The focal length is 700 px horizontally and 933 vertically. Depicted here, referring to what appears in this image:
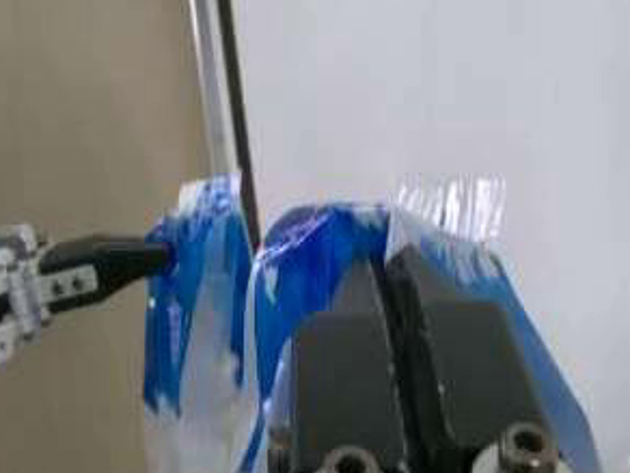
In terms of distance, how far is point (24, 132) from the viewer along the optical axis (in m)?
2.13

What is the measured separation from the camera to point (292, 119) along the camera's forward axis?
893 mm

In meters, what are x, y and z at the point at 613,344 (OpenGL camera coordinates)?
(0.199, -0.054, -0.467)

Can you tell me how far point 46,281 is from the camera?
33.1 centimetres

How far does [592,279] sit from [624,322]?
32 mm

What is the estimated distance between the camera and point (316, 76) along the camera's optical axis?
0.82 metres

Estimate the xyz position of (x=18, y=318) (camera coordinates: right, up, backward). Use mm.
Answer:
(-141, -29, -327)

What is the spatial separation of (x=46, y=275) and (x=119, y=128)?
193.8 centimetres

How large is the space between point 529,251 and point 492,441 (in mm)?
461

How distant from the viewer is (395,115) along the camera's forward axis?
2.231 feet

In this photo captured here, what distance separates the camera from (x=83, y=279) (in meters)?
0.33

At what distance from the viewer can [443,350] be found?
0.11 m

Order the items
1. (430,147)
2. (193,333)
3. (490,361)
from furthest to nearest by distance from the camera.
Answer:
(430,147) > (193,333) > (490,361)

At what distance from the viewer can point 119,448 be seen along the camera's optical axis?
2037 mm

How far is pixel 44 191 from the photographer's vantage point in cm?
210.5

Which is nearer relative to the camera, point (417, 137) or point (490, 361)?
point (490, 361)

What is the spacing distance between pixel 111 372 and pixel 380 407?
6.707ft

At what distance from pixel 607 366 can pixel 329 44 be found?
16.69 inches

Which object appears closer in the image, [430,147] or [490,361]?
[490,361]

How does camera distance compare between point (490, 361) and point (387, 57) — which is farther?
point (387, 57)

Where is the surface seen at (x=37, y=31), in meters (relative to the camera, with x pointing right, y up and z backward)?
(-0.858, 0.472, -2.168)

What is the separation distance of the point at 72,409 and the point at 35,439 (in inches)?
4.65

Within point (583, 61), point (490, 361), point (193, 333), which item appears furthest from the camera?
point (583, 61)
